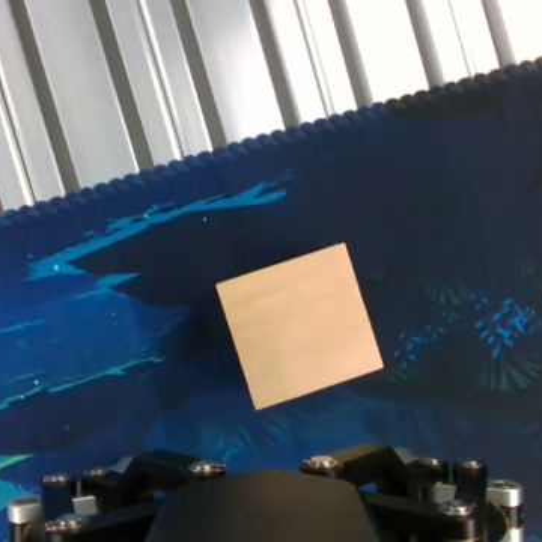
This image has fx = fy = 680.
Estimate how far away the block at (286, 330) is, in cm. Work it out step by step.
Physical size ≈ 5.9 cm
Edge pixels: (236, 347), (363, 306)
Size in pixels = √((363 − 236)² + (347 − 306)²) = 133 px
Depth = focal length × physical size ÷ size in pixels = 680 × 5.9 ÷ 133 = 30.2 cm
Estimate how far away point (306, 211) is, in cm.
36.2
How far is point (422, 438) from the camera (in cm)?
36.6
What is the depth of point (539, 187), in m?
0.369
